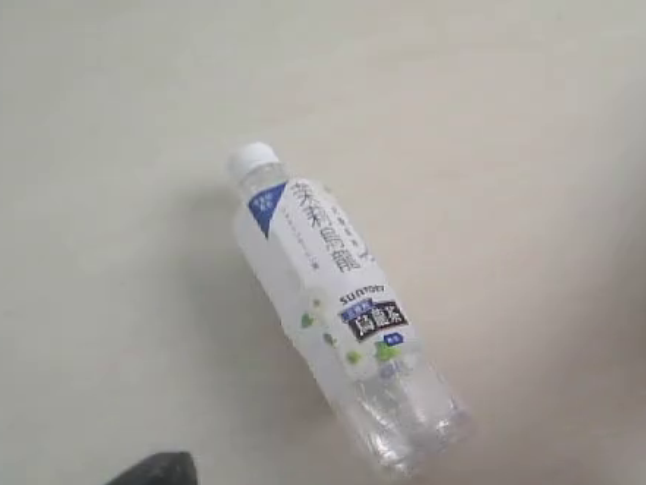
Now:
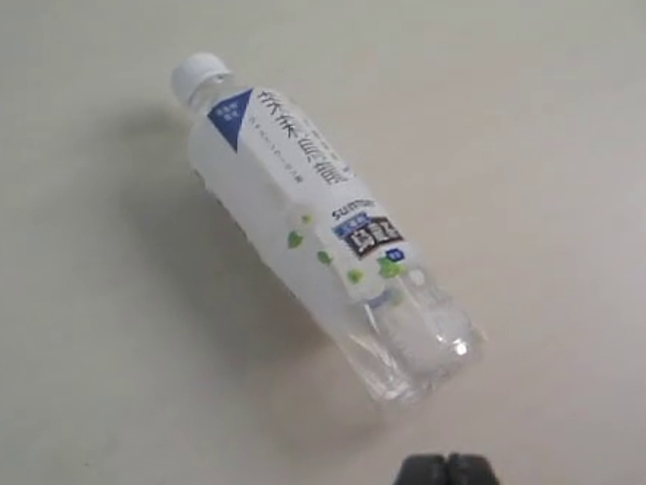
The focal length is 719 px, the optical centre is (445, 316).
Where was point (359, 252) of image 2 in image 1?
[360, 336]
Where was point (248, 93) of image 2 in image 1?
[283, 184]
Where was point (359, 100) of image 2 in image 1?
[397, 180]
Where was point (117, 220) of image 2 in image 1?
[173, 286]
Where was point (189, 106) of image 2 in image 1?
[241, 187]
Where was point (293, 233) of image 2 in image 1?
[306, 315]
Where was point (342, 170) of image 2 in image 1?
[358, 257]
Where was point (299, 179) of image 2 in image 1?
[316, 266]
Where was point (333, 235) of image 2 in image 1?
[338, 319]
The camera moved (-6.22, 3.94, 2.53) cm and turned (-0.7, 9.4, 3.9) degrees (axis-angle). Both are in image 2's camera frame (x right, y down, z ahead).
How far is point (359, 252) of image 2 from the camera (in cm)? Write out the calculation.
Same point in image 1: (360, 336)
Lens distortion: small
With the camera's turn undone = (360, 336) rotated by (0.7, -9.4, -3.9) degrees = (238, 338)
Parallax in x = 238 - 359 = -121 px
Pixels from centre = 238 - 445 = -207 px
Depth = (focal length * move right - pixels from centre * move ahead) / parallax = (719 * (-6.22) - (-207) * 2.53) / (-121) = (-4472.18 - (-523.71)) / (-121) = -3948.47 / (-121) = 32.6 cm
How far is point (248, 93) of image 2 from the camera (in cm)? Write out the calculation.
Same point in image 1: (283, 184)
Lens distortion: small
With the camera's turn undone = (283, 184) rotated by (0.7, -9.4, -3.9) degrees = (143, 184)
Parallax in x = 143 - 248 = -105 px
Pixels from centre = 143 - 445 = -302 px
Depth = (focal length * move right - pixels from centre * move ahead) / parallax = (719 * (-6.22) - (-302) * 2.53) / (-105) = (-4472.18 - (-764.06)) / (-105) = -3708.12 / (-105) = 35.3 cm
